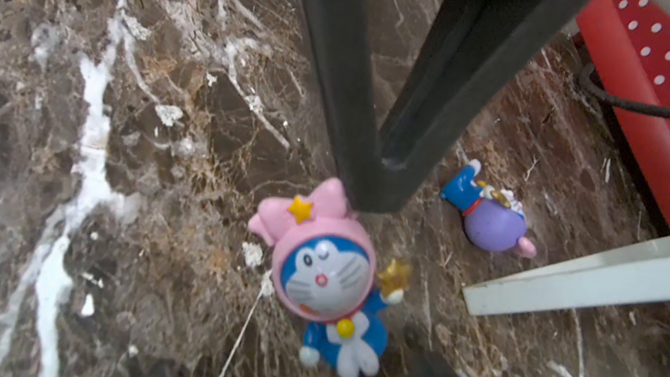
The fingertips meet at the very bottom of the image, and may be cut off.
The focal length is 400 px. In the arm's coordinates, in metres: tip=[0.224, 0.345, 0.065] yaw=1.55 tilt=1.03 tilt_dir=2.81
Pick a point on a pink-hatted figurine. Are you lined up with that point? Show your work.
Pink-hatted figurine: pixel (325, 270)
Going straight down, the gripper lands at: (231, 374)
Offset right in the picture ≈ 0.005 m
Offset up in the picture ≈ 0.022 m
Picture right, in the arm's axes = (cos(yaw), sin(yaw)) = (cos(1.55), sin(1.55)) = (0.021, 1.000)
Picture up, in the arm's axes = (-sin(yaw), cos(yaw)) = (-1.000, 0.021)
Move = offset right × picture right + offset up × picture up = 0.005 × (0.021, 1.000) + 0.022 × (-1.000, 0.021) = (-0.022, 0.005) m
New position = tip + move = (0.224, 0.345) + (-0.022, 0.005) = (0.202, 0.350) m
Length of the move = √((-0.022)² + 0.005²) = 0.023 m
Lined up (within 0.02 m)? 0.023 ≥ 0.02, so no
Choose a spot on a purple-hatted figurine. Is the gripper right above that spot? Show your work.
Purple-hatted figurine: pixel (490, 220)
Going straight down, the gripper lands at: (231, 374)
Offset right in the picture ≈ 0.117 m
Offset up in the picture ≈ 0.062 m
Picture right, in the arm's axes = (cos(yaw), sin(yaw)) = (cos(1.55), sin(1.55)) = (0.021, 1.000)
Picture up, in the arm's axes = (-sin(yaw), cos(yaw)) = (-1.000, 0.021)
Move = offset right × picture right + offset up × picture up = 0.117 × (0.021, 1.000) + 0.062 × (-1.000, 0.021) = (-0.060, 0.118) m
New position = tip + move = (0.224, 0.345) + (-0.060, 0.118) = (0.164, 0.463) m
Length of the move = √((-0.060)² + 0.118²) = 0.132 m
Lined up (within 0.02 m)? 0.132 ≥ 0.02, so no
